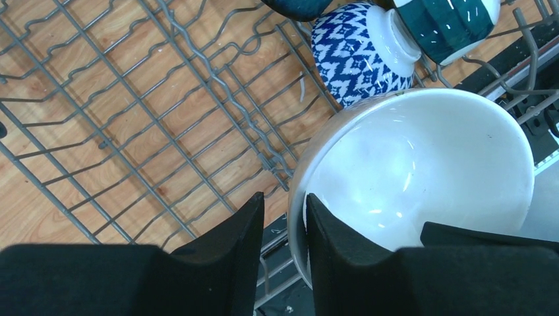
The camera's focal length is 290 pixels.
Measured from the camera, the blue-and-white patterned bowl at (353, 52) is 0.230m away.
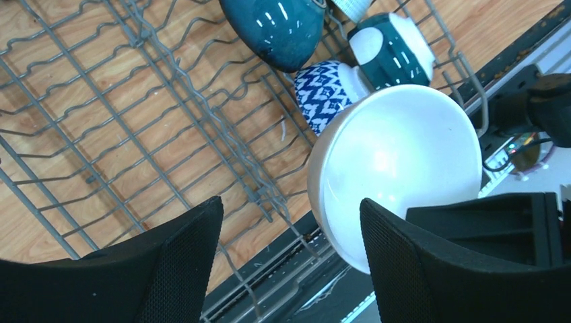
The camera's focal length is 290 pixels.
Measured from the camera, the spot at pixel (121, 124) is 0.332m away.
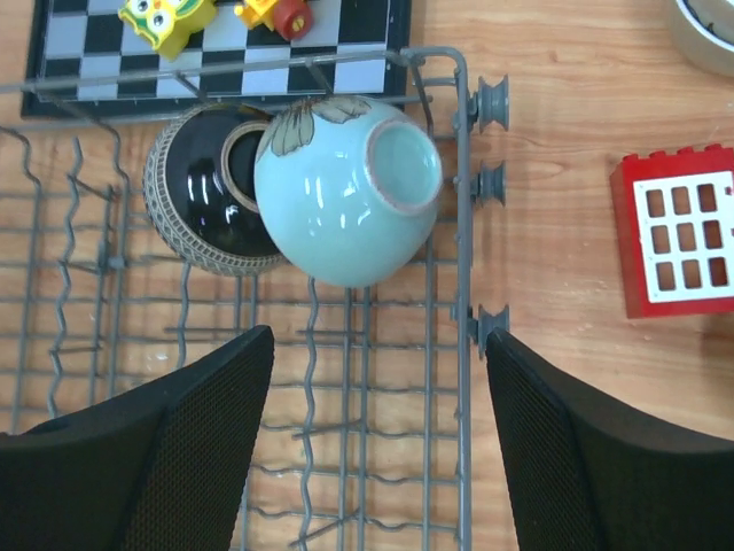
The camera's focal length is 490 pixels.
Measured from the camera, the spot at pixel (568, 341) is 0.315m away.
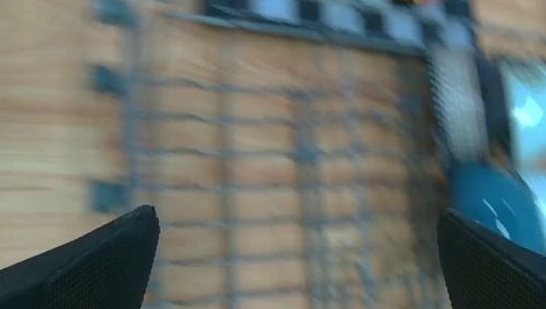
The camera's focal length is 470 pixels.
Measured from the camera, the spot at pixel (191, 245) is 0.372m away.
